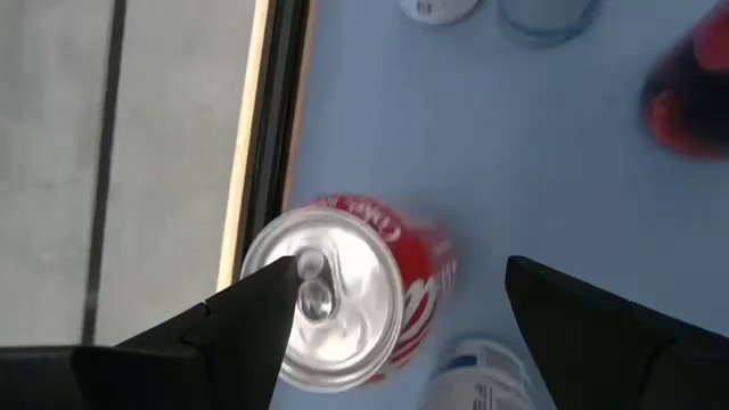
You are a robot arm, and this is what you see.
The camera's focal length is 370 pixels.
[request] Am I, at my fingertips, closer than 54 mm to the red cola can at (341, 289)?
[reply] Yes.
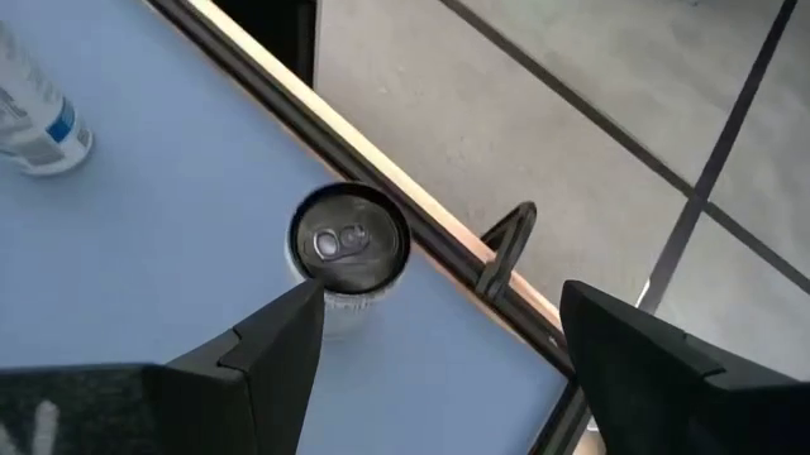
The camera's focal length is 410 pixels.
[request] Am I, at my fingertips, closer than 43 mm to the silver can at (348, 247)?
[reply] No.
